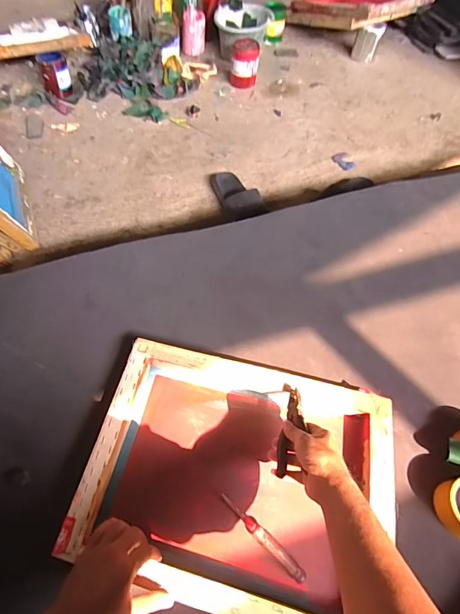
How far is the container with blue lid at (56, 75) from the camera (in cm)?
142.2
